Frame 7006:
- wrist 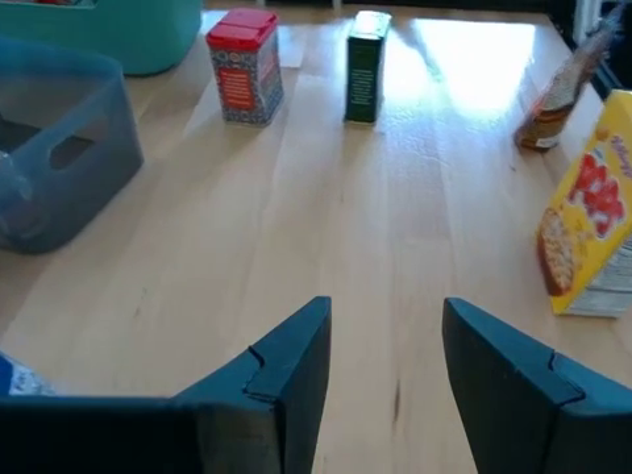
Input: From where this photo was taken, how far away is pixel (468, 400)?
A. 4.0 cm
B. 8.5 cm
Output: B. 8.5 cm
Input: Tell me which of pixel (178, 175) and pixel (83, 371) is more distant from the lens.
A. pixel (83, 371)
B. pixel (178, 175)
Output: B. pixel (178, 175)
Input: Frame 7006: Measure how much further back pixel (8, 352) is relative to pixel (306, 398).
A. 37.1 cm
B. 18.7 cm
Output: B. 18.7 cm
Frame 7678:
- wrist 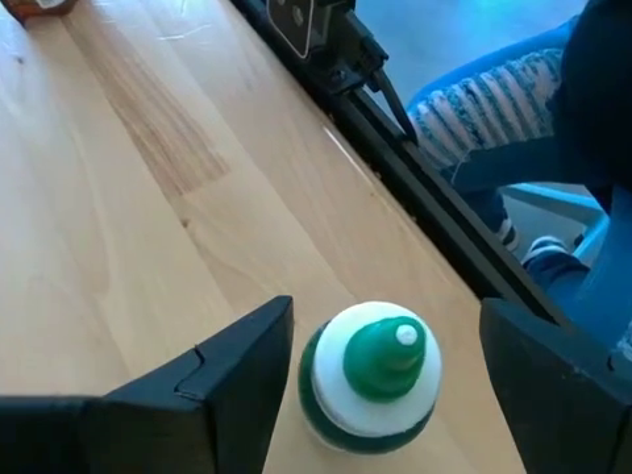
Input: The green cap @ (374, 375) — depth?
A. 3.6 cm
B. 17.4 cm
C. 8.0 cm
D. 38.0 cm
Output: C. 8.0 cm
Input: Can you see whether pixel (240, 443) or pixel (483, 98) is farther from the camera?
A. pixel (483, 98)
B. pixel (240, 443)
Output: A. pixel (483, 98)
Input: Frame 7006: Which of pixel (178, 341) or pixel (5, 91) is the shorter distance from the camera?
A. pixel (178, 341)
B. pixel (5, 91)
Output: A. pixel (178, 341)
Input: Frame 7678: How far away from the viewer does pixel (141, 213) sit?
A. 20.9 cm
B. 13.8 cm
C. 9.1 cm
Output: A. 20.9 cm
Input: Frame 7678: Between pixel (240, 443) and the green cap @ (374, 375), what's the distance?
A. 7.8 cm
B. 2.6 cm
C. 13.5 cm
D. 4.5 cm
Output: B. 2.6 cm
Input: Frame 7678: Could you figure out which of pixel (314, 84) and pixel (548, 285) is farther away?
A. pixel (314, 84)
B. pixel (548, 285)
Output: B. pixel (548, 285)
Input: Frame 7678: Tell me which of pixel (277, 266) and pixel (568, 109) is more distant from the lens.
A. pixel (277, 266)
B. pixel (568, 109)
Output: B. pixel (568, 109)
